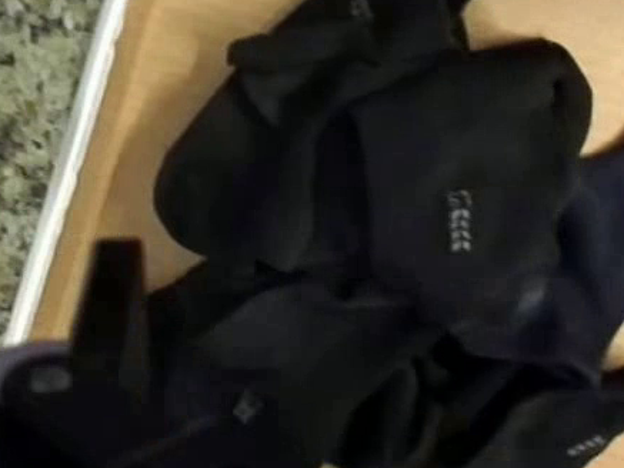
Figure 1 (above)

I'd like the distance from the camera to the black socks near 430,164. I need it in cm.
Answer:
41.2
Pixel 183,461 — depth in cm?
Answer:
9.5
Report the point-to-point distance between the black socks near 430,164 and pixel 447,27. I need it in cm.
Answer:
5.3
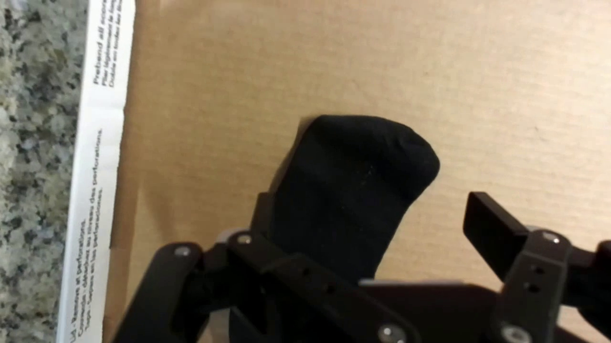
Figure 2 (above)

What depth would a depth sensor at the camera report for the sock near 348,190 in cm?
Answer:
20.9
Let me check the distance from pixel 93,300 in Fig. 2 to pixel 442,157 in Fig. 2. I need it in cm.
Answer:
23.1
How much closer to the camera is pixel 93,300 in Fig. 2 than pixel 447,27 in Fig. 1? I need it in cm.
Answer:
19.0
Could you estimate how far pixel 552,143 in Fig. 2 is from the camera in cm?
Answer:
22.8
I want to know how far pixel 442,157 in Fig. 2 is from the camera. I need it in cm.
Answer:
22.1
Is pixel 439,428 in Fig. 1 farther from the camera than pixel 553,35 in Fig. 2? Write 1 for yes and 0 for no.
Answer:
1
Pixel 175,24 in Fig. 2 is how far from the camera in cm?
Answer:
19.6
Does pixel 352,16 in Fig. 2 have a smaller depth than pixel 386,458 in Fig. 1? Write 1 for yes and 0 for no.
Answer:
1
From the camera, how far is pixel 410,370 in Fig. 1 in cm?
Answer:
48.6
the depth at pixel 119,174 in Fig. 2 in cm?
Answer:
20.5
